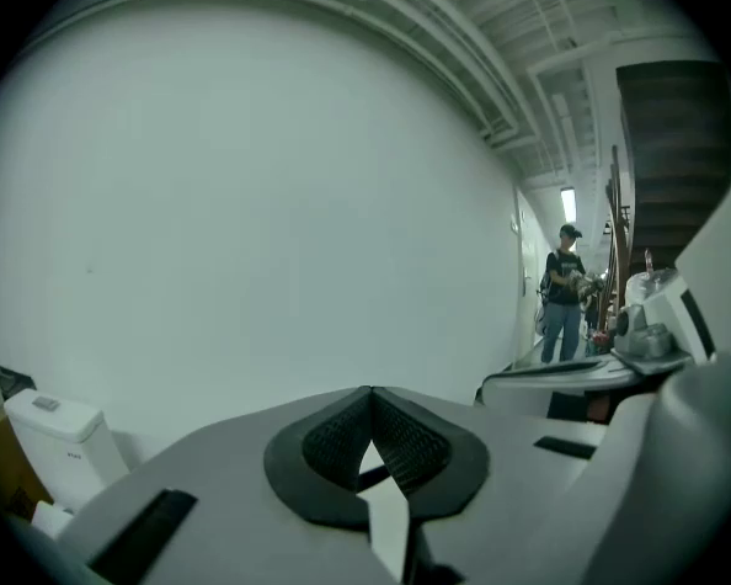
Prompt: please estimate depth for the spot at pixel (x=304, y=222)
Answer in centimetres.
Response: 54.2 cm.

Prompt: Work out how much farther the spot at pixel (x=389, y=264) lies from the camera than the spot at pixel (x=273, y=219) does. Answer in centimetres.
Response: 22.7 cm.

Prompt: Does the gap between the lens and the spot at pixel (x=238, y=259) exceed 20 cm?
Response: Yes.

